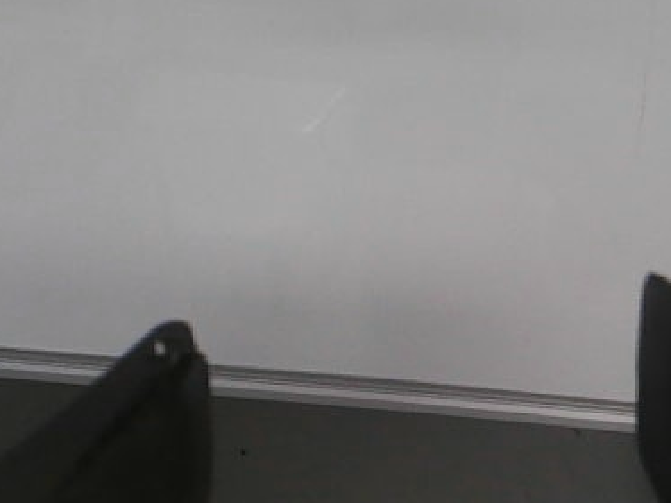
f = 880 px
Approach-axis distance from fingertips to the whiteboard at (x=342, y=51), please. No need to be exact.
195mm
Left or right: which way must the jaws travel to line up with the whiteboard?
left
